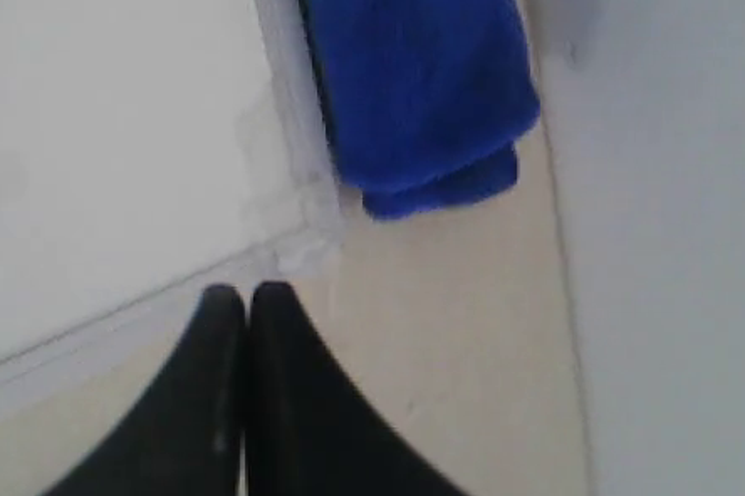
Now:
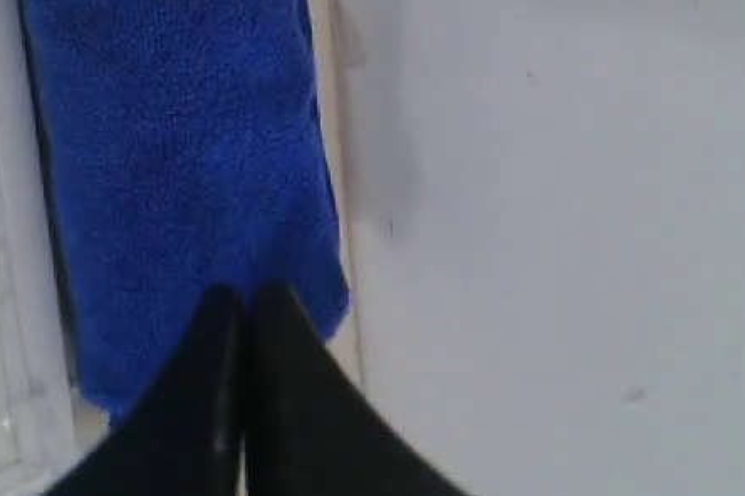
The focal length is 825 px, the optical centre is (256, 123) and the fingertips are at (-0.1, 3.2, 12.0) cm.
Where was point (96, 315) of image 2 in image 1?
[350, 121]
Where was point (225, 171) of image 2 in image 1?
[437, 2]
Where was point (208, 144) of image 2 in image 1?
out of view
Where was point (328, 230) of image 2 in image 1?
[519, 49]
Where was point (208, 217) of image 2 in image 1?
[426, 39]
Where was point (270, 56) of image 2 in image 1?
out of view
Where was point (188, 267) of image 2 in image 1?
[415, 77]
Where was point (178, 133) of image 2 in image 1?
out of view
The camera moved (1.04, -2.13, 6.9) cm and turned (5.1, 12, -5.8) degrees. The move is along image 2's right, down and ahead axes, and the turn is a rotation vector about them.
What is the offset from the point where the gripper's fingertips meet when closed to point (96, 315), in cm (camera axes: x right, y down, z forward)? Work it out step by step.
Match in image 1: (350, 121)
Lens distortion: small
Corrected for the turn = (350, 121) rotated by (-5.1, -12, 5.8) degrees = (173, 195)
Disparity in y = 195 − 315 = -120 px
Pixels from centre = 195 − 123 = 72 px
Depth = (focal length × move down − pixels from centre × move ahead) / disparity = (825 × (-2.13) − 72 × 6.9) / (-120) = (-1757.25 − 496.8) / (-120) = -2254.05 / (-120) = 18.8 cm
Right of the camera = (x − centre x) × depth / focal length = (96 − 256) × 18.8 / 825 = -3.6 cm
Down from the camera = (y − centre y) × depth / focal length = (315 − 123) × 18.8 / 825 = 4.4 cm
From the fingertips = (right, down, depth) − fingertips = (-3.6, 4.4, 18.8) − (-0.1, 3.2, 12.0) = (-3.5, 1.2, 6.8) cm
Would closing now pinch that exact spot? no
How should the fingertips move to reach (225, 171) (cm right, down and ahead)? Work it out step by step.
Match in image 1: (437, 2)
Lens distortion: small
Corrected for the turn = (437, 2) rotated by (-5.1, -12, 5.8) degrees = (268, 88)
Disparity in y = 88 − 171 = -83 px
Pixels from centre = 88 − 123 = -35 px
Depth = (focal length × move down − pixels from centre × move ahead) / disparity = (825 × (-2.13) − (-35) × 6.9) / (-83) = (-1757.25 − (-241.5)) / (-83) = -1515.75 / (-83) = 18.3 cm
Right of the camera = (x − centre x) × depth / focal length = (225 − 256) × 18.3 / 825 = -0.7 cm
Down from the camera = (y − centre y) × depth / focal length = (171 − 123) × 18.3 / 825 = 1.1 cm
From the fingertips = (right, down, depth) − fingertips = (-0.7, 1.1, 18.3) − (-0.1, 3.2, 12.0) = (-0.6, -2.1, 6.3) cm
Would closing now pinch that exact spot? no
